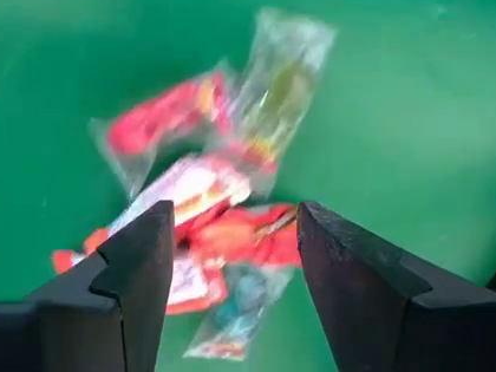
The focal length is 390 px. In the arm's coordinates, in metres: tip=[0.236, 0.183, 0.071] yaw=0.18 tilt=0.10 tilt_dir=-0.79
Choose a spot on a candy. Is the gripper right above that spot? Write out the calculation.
Candy: pixel (206, 200)
Spot straight below the gripper: (225, 136)
Offset right in the image ≈ -0.009 m
Offset up in the image ≈ -0.027 m
Image right, in the arm's axes = (cos(yaw), sin(yaw)) = (cos(0.18), sin(0.18)) = (0.984, 0.179)
Image up, in the arm's axes = (-sin(yaw), cos(yaw)) = (-0.179, 0.984)
Move = offset right * image right + offset up * image up = -0.009 * (0.984, 0.179) + (-0.027) * (-0.179, 0.984) = (-0.004, -0.028) m
Target = tip + move = (0.236, 0.183) + (-0.004, -0.028) = (0.232, 0.155) m
Length of the move = sqrt((-0.004)^2 + (-0.028)^2) = 0.028 m
Lined up (within 0.02 m)? 0.028 >= 0.02, so no
